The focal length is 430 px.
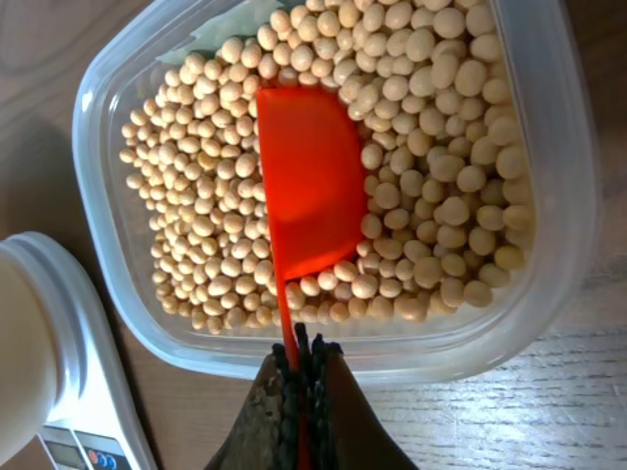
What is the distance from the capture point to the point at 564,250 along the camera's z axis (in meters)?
0.081

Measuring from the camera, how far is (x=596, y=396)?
149 millimetres

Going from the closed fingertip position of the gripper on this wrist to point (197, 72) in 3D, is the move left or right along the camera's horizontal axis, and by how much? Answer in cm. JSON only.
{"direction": "left", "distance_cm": 3.4}

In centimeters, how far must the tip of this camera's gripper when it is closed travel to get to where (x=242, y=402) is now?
16.8

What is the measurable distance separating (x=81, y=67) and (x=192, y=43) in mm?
177

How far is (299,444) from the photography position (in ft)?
0.205

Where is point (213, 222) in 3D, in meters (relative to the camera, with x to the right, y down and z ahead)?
(-0.036, -0.004, 0.152)

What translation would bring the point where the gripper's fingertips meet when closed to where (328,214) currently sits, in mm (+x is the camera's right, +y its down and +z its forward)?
(9, -40, 19)

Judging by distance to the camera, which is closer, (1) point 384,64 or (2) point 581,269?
(2) point 581,269

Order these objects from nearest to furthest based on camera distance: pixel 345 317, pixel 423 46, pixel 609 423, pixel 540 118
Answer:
pixel 540 118, pixel 423 46, pixel 345 317, pixel 609 423

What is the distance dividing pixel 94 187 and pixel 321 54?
0.101 meters

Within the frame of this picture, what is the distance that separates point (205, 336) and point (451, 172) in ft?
0.330

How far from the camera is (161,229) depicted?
0.169m

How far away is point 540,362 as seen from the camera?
0.512 feet

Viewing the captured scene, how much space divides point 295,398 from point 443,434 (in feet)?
0.435

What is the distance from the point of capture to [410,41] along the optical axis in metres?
0.104

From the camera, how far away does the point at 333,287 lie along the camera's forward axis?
126mm

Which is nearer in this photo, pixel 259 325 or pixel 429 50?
pixel 429 50

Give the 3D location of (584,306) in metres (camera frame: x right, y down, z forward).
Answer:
(0.090, 0.024, 0.145)

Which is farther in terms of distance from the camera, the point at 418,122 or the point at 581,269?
the point at 418,122

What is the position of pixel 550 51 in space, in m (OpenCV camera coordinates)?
(0.042, -0.033, 0.077)

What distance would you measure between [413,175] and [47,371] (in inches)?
10.69

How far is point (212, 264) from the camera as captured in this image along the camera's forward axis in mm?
152

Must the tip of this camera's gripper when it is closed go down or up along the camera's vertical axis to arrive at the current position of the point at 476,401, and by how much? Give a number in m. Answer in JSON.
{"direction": "down", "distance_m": 0.032}

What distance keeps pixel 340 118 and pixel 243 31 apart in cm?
4.2

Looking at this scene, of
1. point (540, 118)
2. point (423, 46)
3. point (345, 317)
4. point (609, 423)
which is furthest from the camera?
point (609, 423)

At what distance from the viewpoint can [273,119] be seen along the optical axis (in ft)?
0.366
